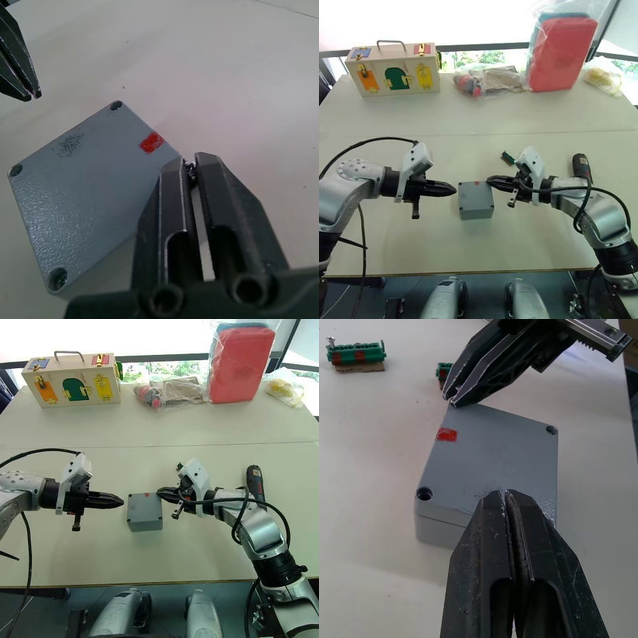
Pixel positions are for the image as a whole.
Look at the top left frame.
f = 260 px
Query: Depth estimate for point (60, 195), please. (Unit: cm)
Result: 11.1
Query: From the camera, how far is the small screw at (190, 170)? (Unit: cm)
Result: 10.8
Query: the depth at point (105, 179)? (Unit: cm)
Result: 11.1
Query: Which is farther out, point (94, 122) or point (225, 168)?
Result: point (94, 122)
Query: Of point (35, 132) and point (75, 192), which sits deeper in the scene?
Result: point (35, 132)
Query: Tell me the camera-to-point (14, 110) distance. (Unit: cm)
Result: 24.3
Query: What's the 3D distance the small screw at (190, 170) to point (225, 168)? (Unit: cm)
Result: 2.1
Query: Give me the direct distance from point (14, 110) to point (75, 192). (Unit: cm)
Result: 17.6
